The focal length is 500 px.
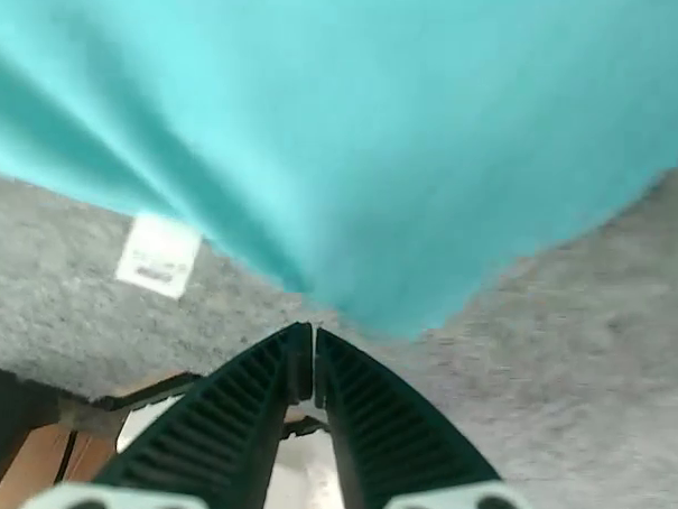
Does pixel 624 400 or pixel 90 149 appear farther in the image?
pixel 624 400

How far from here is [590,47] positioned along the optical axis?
92 millimetres

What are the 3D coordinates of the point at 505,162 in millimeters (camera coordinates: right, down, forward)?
(37, -21, 112)

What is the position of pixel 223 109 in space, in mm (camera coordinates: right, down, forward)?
(-25, -31, 110)

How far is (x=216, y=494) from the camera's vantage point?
0.259ft

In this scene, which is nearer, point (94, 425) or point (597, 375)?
point (597, 375)

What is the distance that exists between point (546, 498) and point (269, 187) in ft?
0.666

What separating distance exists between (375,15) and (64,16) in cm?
6.1

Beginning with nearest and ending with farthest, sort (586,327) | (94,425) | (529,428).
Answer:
1. (586,327)
2. (529,428)
3. (94,425)

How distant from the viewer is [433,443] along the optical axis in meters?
0.089

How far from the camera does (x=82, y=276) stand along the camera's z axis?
0.552 feet

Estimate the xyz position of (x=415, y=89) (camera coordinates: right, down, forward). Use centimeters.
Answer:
(1.5, -3.4, 10.3)

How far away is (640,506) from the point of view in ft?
0.737

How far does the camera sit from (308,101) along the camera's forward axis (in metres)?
0.106

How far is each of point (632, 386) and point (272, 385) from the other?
124 millimetres

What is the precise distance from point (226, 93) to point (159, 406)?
0.158m

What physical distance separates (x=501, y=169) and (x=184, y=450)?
8.6 cm

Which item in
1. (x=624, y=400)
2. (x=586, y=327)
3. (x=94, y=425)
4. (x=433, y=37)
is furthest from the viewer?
(x=94, y=425)

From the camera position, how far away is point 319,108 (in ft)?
0.349

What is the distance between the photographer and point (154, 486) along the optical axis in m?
0.079

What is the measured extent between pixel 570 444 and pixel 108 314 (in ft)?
0.591

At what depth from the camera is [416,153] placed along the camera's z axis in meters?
0.111
